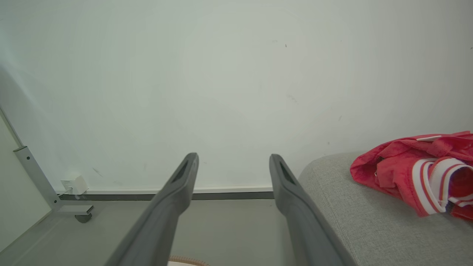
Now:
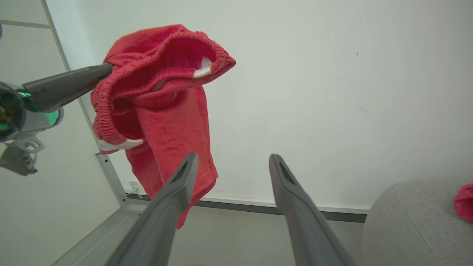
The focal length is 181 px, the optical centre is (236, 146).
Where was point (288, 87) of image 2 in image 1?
[227, 75]
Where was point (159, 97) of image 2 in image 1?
moved
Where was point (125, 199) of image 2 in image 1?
[56, 201]
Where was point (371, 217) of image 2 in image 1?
hidden
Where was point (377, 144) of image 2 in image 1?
[305, 128]
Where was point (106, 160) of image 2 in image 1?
[28, 157]
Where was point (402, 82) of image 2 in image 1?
[322, 73]
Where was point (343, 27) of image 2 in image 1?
[272, 19]
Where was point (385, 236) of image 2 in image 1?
hidden
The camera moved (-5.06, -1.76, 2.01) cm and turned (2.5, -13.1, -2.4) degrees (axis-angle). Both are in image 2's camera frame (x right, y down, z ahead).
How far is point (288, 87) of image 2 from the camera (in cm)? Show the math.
In image 1: (227, 75)
Lens distortion: small
Corrected for the turn = (227, 75) rotated by (-2.5, 13.1, 2.4) degrees = (271, 83)
Disparity in x = 271 - 288 = -17 px
Pixels from centre = 271 - 236 = 35 px
Depth = (focal length · move right - pixels from centre · move ahead) / disparity = (181 · (-5.06) - 35 · 2.01) / (-17) = (-915.86 - 70.35) / (-17) = -986.21 / (-17) = 58.0 cm
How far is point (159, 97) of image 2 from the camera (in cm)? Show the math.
In image 1: it moved, so can't triangulate
Depth ≈ 17.0 cm
